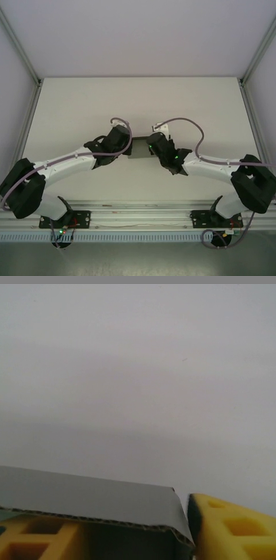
**Question:** Estimate the distance between the camera and the spot at <233, 473>.
1. 20.8 centimetres
2. 43.6 centimetres
**Answer:** 1.

**Question:** Which is closer to the camera if you compare the spot at <37, 354> and the spot at <179, 468>?
1. the spot at <37, 354>
2. the spot at <179, 468>
**Answer:** 2.

**Question:** I want to know how far the spot at <113, 312> is from the camera.
1. 33.1 centimetres
2. 56.6 centimetres
**Answer:** 1.

**Question:** camera to the spot at <197, 441> distance pls
1. 10.3 centimetres
2. 22.5 centimetres
**Answer:** 2.

**Question:** What's the straight distance from the spot at <233, 473> over to the spot at <70, 363>?
1. 22.4 centimetres
2. 5.5 centimetres
3. 45.1 centimetres
4. 11.2 centimetres
**Answer:** 1.

